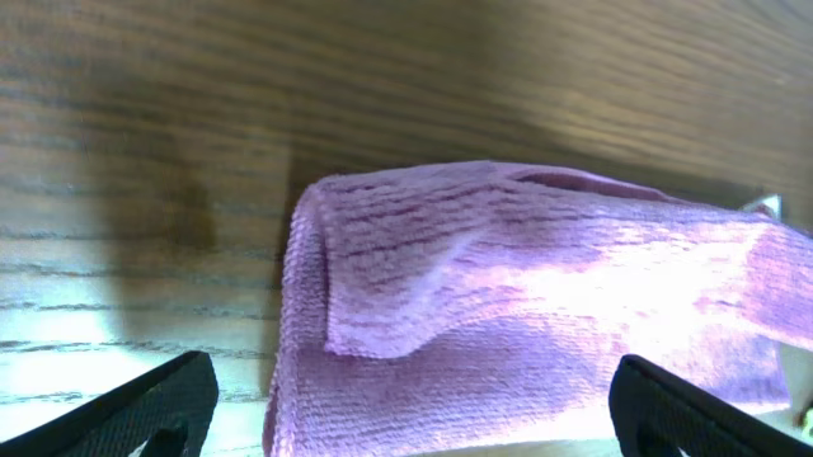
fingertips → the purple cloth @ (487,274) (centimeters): 5
